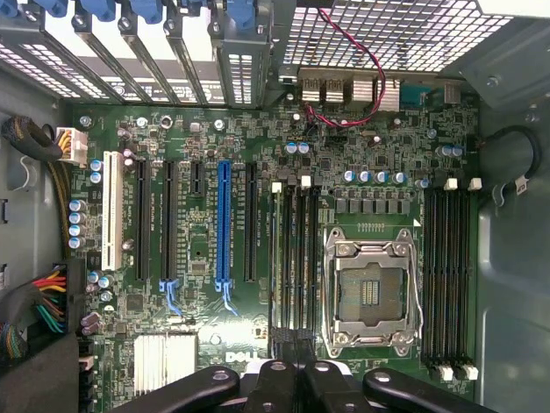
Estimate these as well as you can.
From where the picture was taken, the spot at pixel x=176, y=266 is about 0.268 metres away.
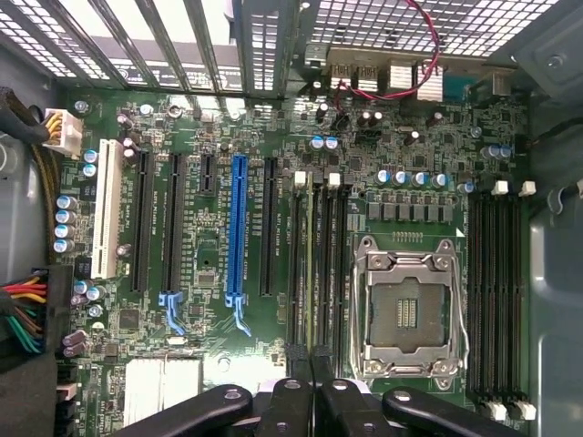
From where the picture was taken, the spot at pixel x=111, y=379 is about 0.225 metres away.
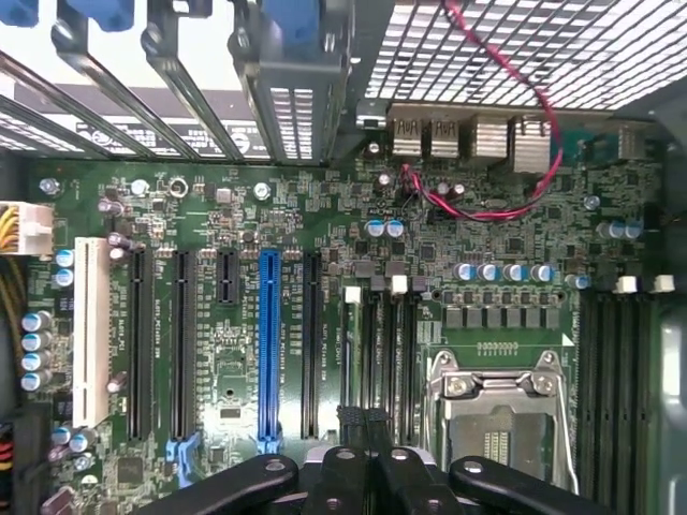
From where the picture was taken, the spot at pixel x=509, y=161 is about 0.195 metres away.
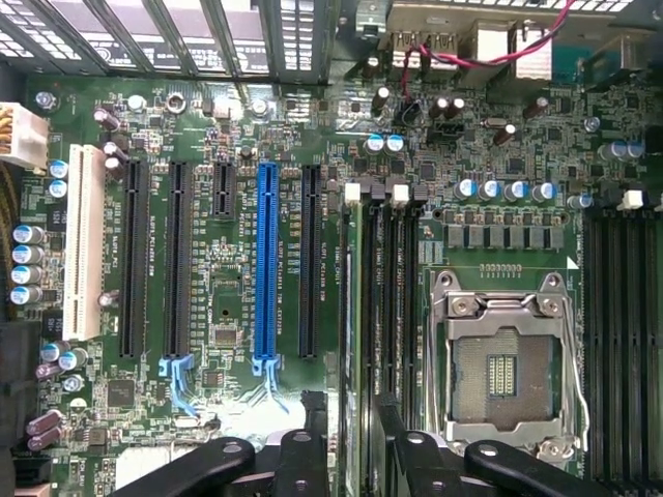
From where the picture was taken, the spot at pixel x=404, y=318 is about 0.201 metres away.
